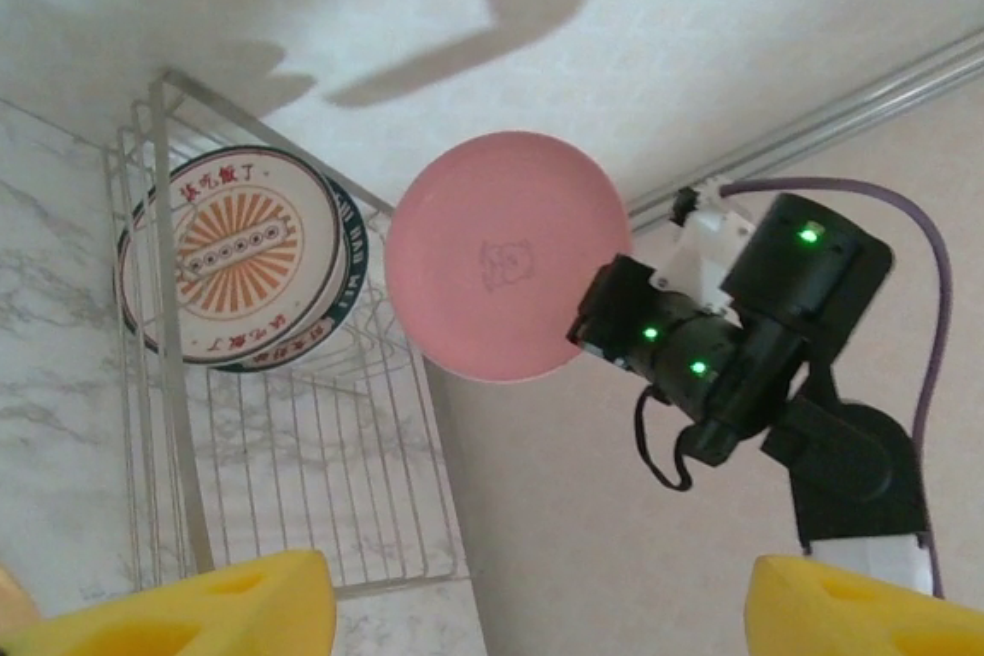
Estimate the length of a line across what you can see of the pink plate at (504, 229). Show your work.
Physical span: about 19.6 cm
Edge pixels: (444, 367), (558, 140)
Span in the image = sqrt((558 - 444)^2 + (367 - 140)^2) = 254 px
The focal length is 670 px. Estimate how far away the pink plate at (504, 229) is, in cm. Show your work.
Depth = focal length * physical span / span in the image = 670 * 19.6 / 254 = 51.7 cm
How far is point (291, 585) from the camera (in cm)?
8.1
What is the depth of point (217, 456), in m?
0.545
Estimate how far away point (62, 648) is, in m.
0.065
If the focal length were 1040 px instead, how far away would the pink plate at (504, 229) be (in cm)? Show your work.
Depth = focal length * physical span / span in the image = 1040 * 19.6 / 254 = 80.3 cm
